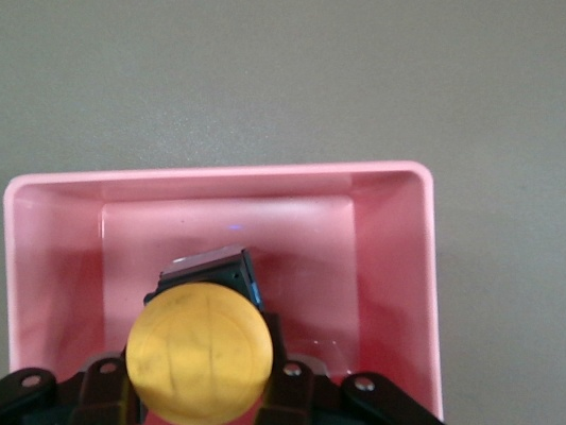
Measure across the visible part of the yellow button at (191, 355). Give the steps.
Physical size ≈ 4.0 cm
Edge pixels: (126, 355), (272, 355)
Size in pixels = 272 - 126 = 146 px
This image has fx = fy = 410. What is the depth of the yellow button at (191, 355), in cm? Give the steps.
Distance from the camera = focal length × physical size / size in pixels = 410 × 4.0 / 146 = 11.2 cm
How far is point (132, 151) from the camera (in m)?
0.209
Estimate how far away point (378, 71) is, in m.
0.209
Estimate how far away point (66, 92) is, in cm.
21.0
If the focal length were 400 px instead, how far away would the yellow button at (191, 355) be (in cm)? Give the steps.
Distance from the camera = focal length × physical size / size in pixels = 400 × 4.0 / 146 = 11.0 cm
